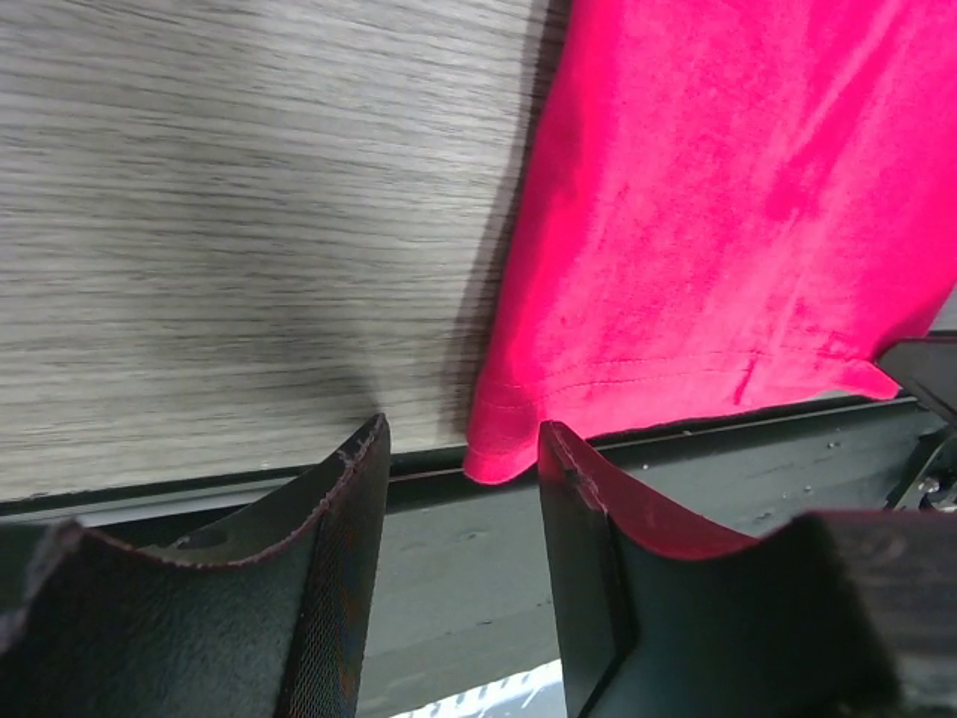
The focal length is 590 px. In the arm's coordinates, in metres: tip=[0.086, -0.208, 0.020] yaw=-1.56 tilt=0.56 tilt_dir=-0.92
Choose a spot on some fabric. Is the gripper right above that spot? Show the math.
Fabric: at (736, 228)
Spot straight below the gripper: (459, 425)
Error right in the picture ≈ 0.083 m
Error up in the picture ≈ 0.041 m
Picture right, in the arm's axes = (cos(yaw), sin(yaw)) = (cos(-1.56), sin(-1.56)) = (0.011, -1.000)
Picture up, in the arm's axes = (-sin(yaw), cos(yaw)) = (1.000, 0.011)
Move = error right × picture right + error up × picture up = 0.083 × (0.011, -1.000) + 0.041 × (1.000, 0.011) = (0.042, -0.083) m
Goal = tip + move = (0.086, -0.208) + (0.042, -0.083) = (0.128, -0.291) m
Length of the move = √(0.042² + (-0.083)²) = 0.093 m
Lined up (within 0.02 m)? 0.093 ≥ 0.02, so no
